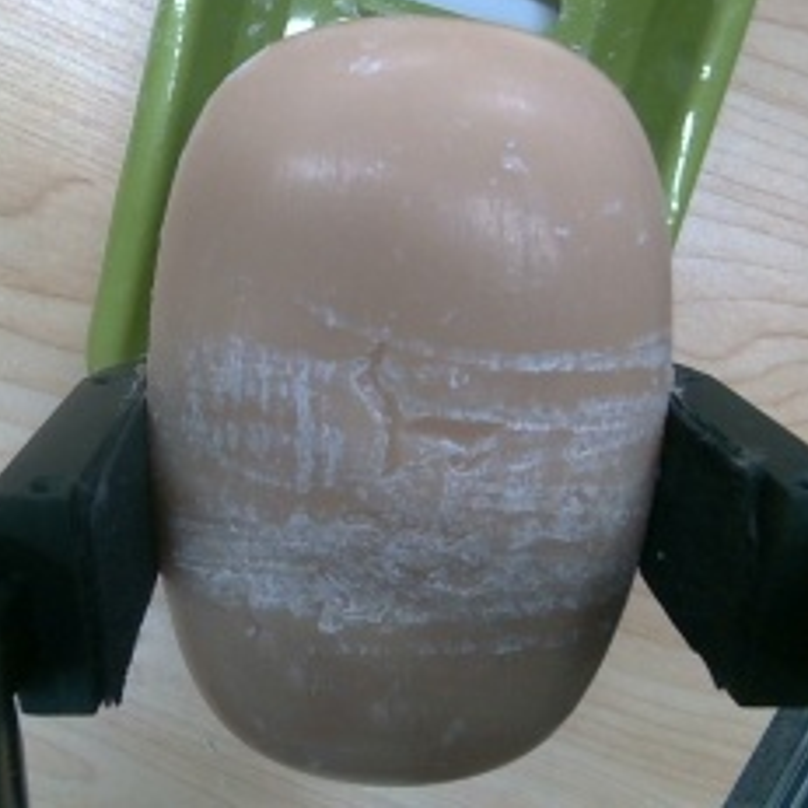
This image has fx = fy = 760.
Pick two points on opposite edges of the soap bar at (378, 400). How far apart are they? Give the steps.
Actual size ≈ 5.4 cm
Edges: (148, 400), (666, 400)
Apparent size = 666 - 148 = 518 px
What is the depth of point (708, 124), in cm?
13.0
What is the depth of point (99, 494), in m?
0.07
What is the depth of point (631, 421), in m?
0.08
